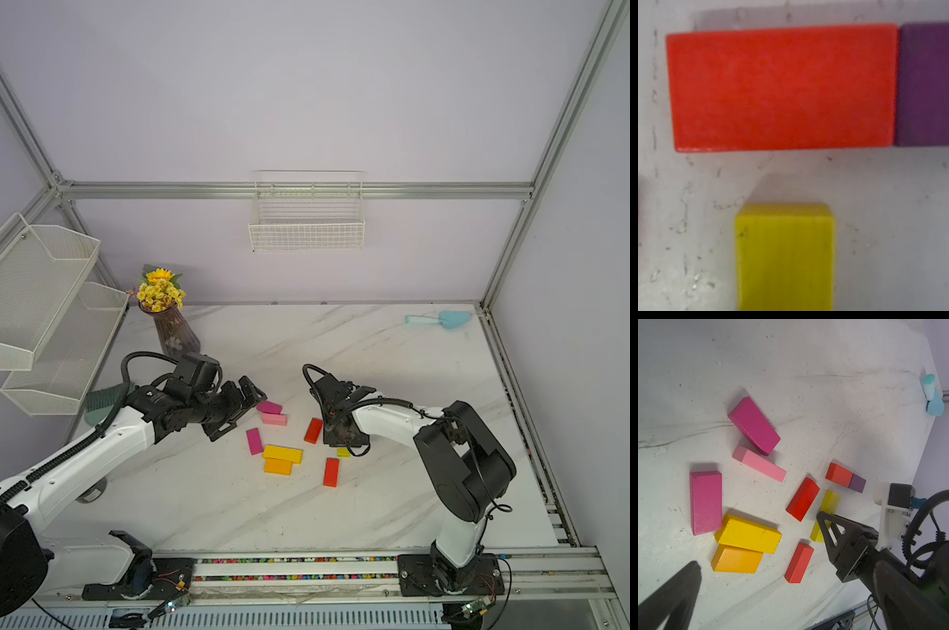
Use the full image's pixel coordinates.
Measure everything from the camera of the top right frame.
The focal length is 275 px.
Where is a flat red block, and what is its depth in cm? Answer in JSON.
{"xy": [782, 89], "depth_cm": 7.1}
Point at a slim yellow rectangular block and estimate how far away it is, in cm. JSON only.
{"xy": [783, 265], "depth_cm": 7.9}
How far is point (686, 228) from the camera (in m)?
0.09
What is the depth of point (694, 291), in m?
0.10
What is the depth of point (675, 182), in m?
0.09
